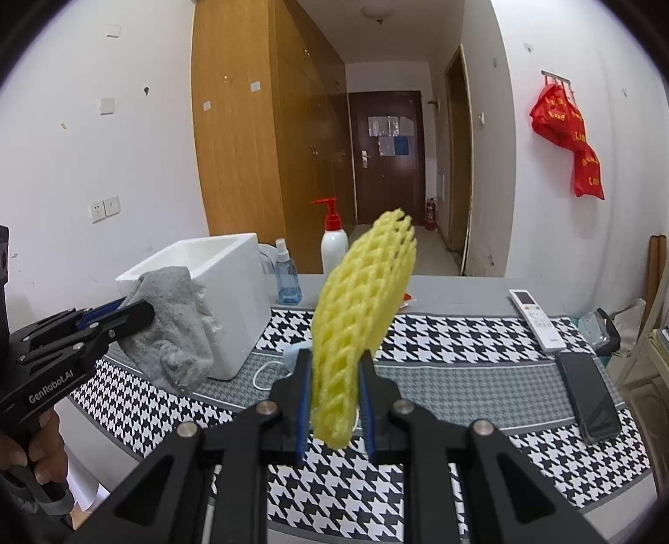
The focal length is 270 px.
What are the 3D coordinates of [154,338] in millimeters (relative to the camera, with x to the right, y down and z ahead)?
(-130, 46, 153)

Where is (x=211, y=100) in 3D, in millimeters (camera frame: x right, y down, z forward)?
(-767, -1092, 1279)

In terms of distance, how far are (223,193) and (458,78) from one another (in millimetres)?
2454

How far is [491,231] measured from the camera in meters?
1.458

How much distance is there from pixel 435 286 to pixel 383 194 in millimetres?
3477

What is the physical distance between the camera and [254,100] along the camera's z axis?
4.090 feet

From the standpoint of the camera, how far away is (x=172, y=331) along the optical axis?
0.163m

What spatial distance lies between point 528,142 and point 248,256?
1362 millimetres

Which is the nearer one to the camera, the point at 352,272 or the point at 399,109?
the point at 352,272

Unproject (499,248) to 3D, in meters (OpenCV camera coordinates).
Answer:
(0.960, -0.152, 1.330)

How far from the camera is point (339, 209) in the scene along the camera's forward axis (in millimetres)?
2948

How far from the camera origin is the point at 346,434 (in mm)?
99

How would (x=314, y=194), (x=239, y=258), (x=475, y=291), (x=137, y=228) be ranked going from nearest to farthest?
(x=239, y=258), (x=475, y=291), (x=137, y=228), (x=314, y=194)

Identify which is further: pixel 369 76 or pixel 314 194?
pixel 369 76

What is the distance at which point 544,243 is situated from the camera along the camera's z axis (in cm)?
109.4

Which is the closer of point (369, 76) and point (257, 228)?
point (257, 228)

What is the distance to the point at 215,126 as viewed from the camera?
1.351m

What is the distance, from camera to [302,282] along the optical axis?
1.957 feet

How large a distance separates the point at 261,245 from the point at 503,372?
1470 mm

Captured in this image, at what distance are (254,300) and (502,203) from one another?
1.420 metres

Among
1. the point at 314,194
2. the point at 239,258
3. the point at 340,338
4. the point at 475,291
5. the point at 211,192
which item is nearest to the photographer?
the point at 340,338

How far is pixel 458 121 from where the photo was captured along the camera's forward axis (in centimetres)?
215.4

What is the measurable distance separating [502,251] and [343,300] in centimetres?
150.9
